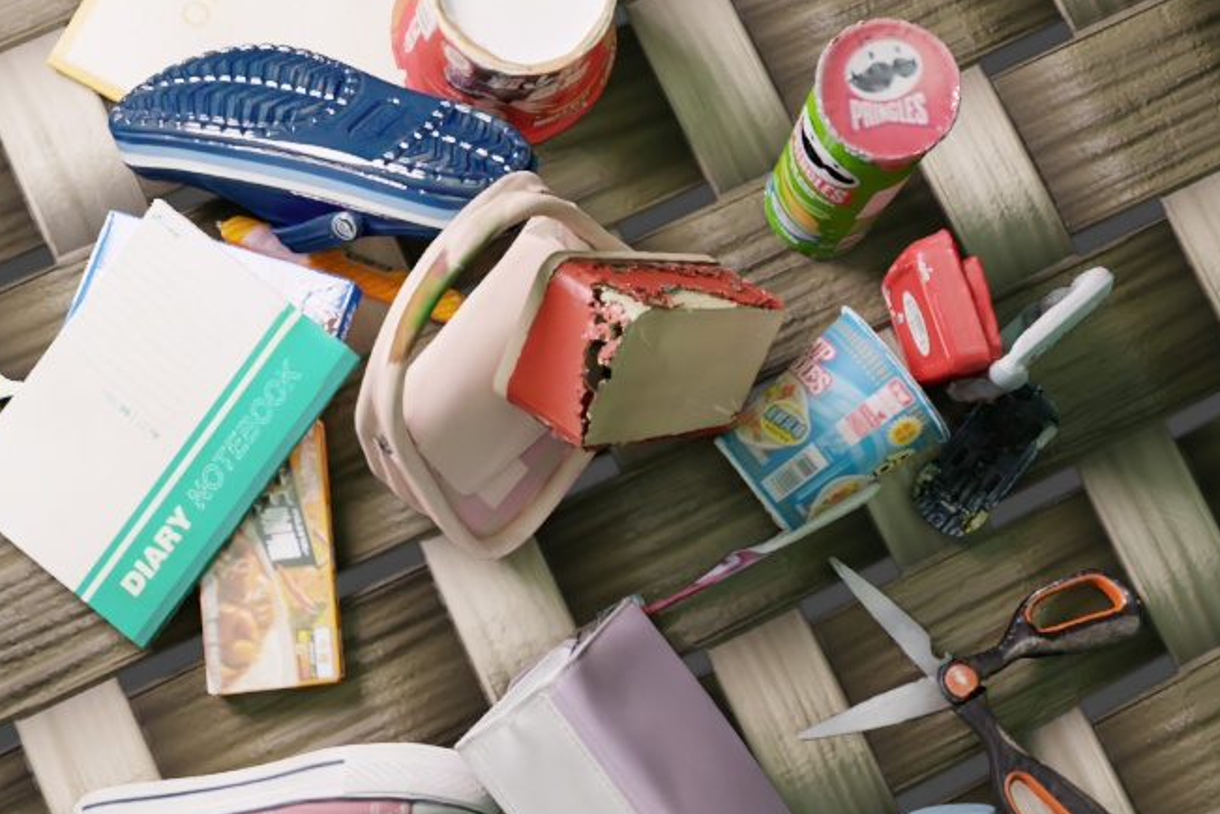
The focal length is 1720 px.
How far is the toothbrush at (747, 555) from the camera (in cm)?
101.3
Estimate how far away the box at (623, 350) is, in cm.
90.8
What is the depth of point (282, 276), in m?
0.983
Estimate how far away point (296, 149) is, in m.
0.940
